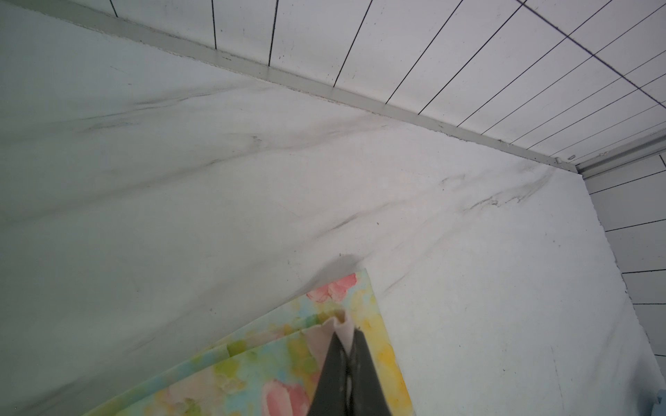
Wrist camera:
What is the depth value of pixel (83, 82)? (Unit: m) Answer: It's about 0.164 m away.
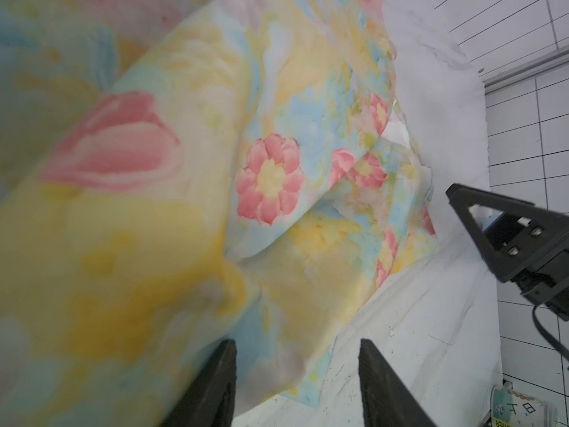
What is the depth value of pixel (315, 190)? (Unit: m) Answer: It's about 0.150 m away.
